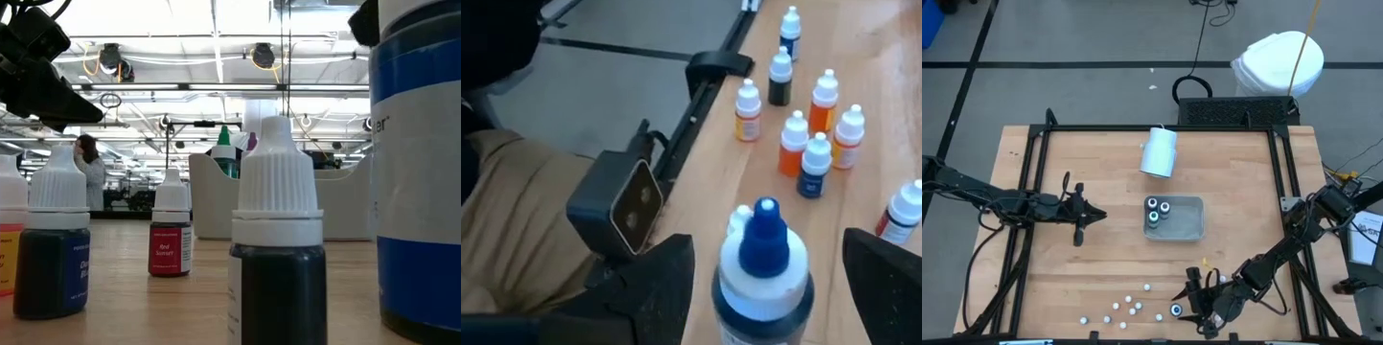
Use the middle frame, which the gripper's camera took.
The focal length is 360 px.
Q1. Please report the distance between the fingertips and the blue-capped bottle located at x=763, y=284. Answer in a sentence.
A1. The Euclidean distance from the gripper fingertips to the blue-capped bottle located at x=763, y=284 is 0.6 in.

